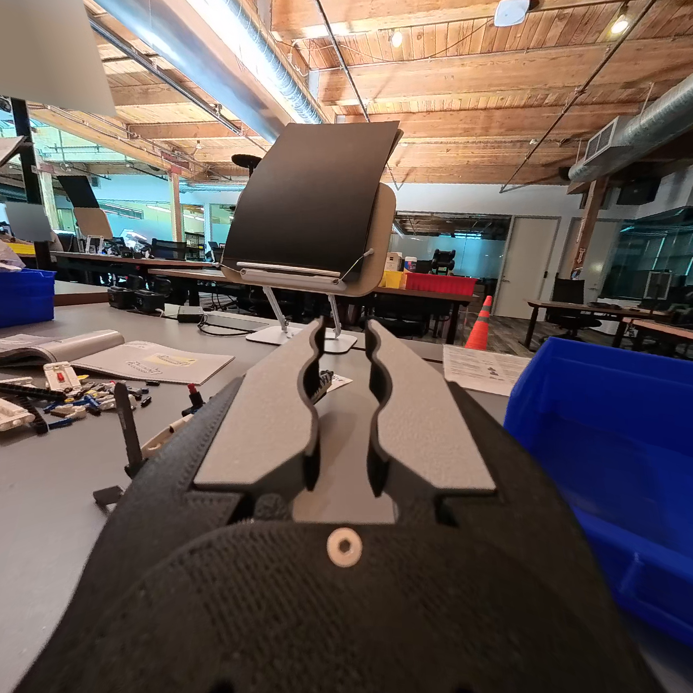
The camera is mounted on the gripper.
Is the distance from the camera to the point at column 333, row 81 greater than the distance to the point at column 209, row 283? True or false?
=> True.
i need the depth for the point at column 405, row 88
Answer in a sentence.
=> It's about 3.75 m away.
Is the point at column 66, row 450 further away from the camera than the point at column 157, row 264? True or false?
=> False.
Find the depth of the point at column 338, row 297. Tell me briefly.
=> 1.99 m from the camera.
